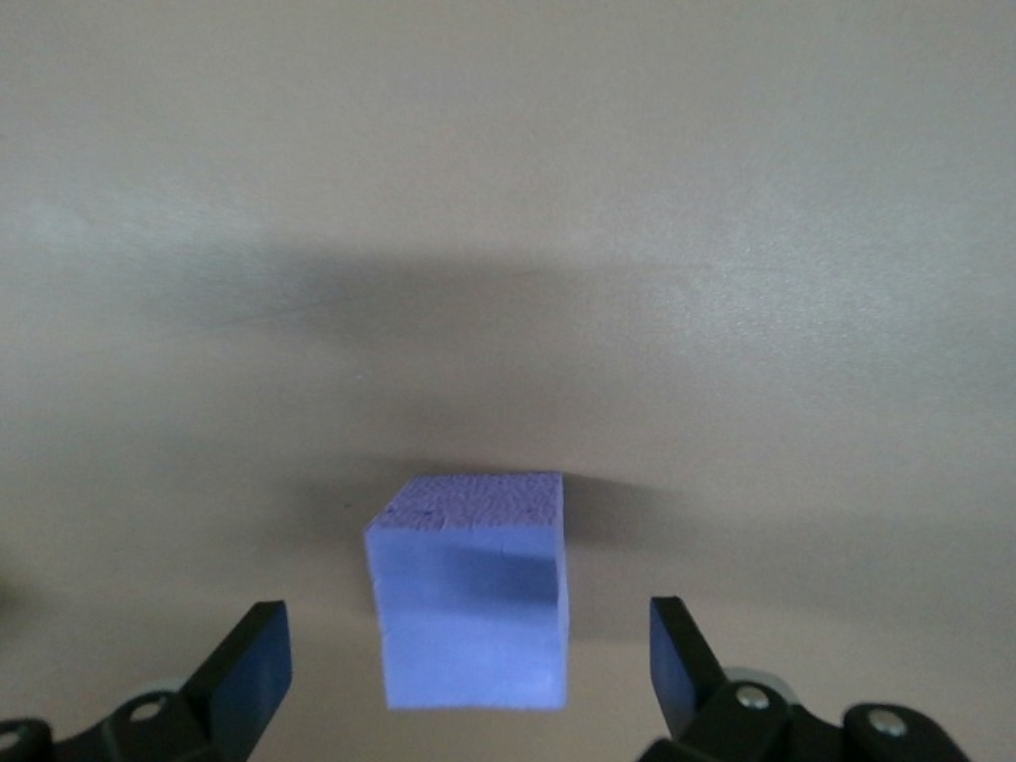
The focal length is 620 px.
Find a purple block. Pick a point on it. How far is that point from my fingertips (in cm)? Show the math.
Where the fingertips would meet: pixel (471, 607), depth ≈ 16.4 cm
Purple block: pixel (464, 548), depth ≈ 19.0 cm
Forward = object depth − fingertip depth = 19.0 − 16.4 = 2.6 cm
Right of the fingertips ≈ -0.4 cm
Down from the fingertips ≈ -0.9 cm
Straight-line distance = √(forward² + right² + down²) = √(2.6² + (-0.4)² + (-0.9)²) = 2.8 cm
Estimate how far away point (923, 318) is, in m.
0.218
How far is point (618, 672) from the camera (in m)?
0.251
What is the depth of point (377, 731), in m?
0.268
